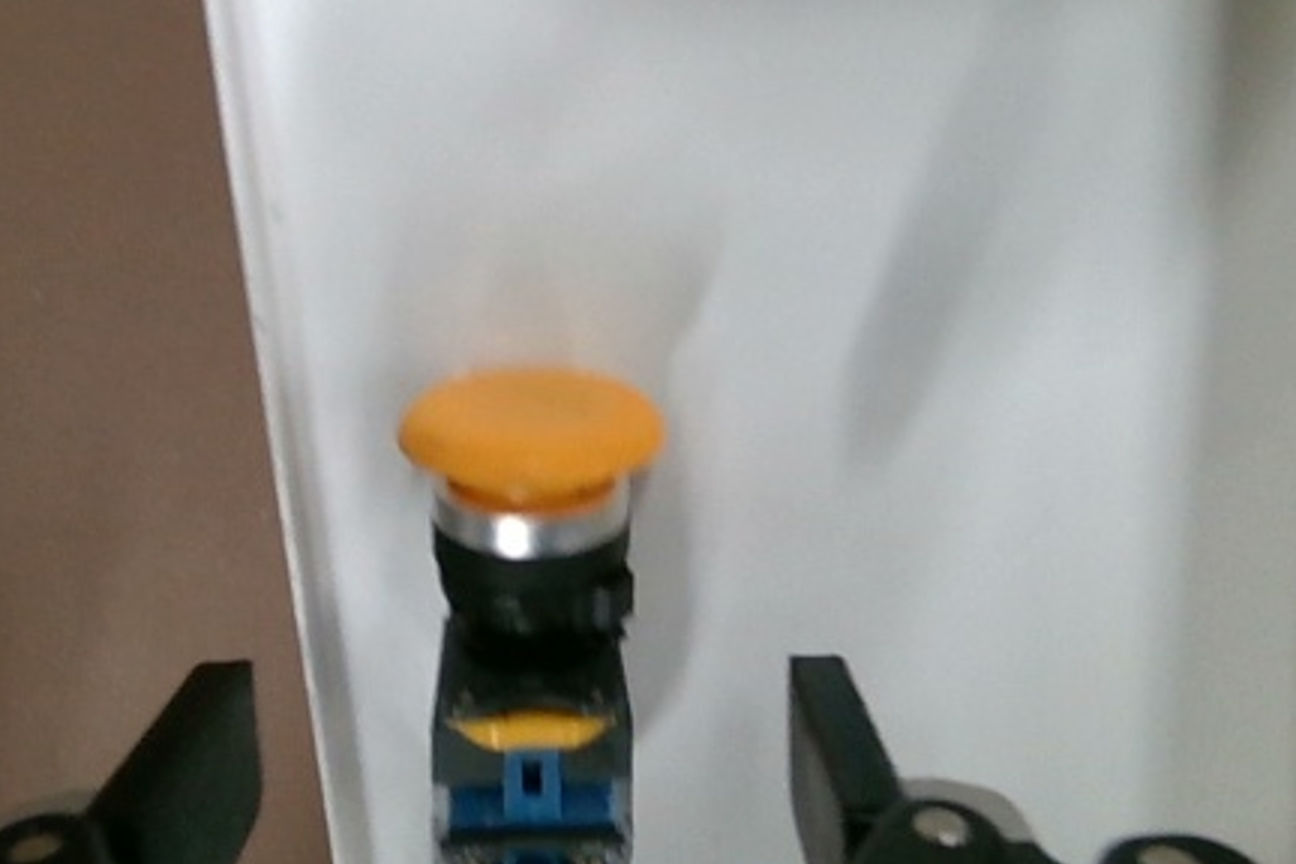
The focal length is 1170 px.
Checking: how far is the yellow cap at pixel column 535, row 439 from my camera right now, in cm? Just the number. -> 17.7
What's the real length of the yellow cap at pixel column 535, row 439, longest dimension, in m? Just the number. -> 0.041
